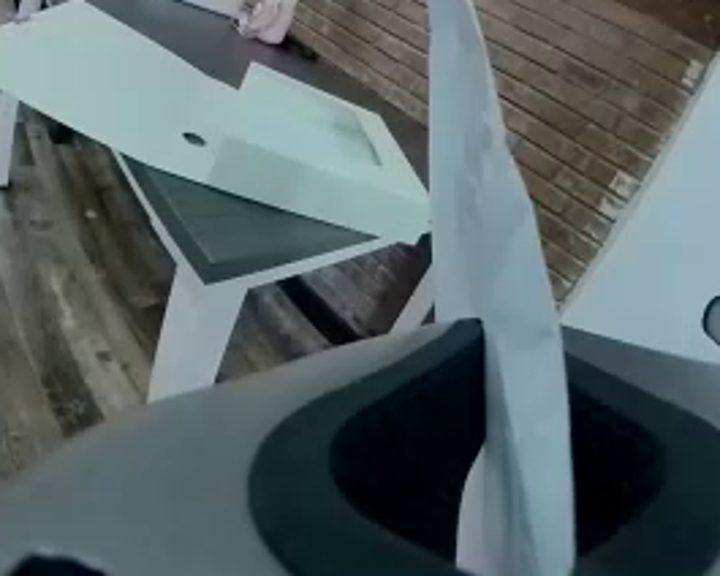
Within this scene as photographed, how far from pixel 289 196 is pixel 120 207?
130.7cm

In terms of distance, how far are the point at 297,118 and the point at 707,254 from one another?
0.761 m

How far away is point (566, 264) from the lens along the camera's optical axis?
36.44 inches

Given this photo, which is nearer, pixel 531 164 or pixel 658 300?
pixel 658 300

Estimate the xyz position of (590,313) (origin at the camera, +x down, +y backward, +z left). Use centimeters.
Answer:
(7.4, -74.1, -43.5)

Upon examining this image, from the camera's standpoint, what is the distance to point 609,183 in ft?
2.647

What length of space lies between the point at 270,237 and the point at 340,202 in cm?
8.8

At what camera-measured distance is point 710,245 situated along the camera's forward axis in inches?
22.57

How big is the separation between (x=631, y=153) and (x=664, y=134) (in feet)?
0.289

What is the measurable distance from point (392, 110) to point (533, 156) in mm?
403

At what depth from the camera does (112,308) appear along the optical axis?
46.53 inches

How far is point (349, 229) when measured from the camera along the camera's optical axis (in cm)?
46.7

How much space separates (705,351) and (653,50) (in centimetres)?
66.6

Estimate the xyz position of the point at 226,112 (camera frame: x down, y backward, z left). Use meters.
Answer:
(-0.230, -0.544, 0.195)

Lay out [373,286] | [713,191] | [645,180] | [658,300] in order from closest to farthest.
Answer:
[713,191] < [658,300] < [645,180] < [373,286]

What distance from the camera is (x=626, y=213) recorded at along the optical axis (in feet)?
2.465

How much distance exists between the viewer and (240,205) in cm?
40.7

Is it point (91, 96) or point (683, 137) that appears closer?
point (91, 96)

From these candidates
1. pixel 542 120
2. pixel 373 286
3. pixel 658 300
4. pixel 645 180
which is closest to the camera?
pixel 658 300

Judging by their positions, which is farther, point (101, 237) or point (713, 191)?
point (101, 237)

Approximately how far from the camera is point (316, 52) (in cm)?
113.3

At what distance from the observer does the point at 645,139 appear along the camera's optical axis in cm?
73.0

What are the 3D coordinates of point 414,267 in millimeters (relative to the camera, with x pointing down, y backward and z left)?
(-53, -1152, -147)
